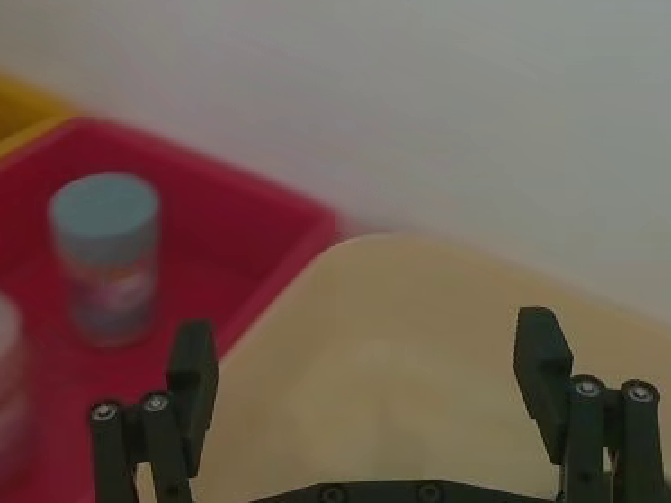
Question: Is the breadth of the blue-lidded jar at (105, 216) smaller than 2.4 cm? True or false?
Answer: False.

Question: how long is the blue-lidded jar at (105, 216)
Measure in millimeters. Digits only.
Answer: 88

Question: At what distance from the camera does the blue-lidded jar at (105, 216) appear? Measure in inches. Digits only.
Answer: 13

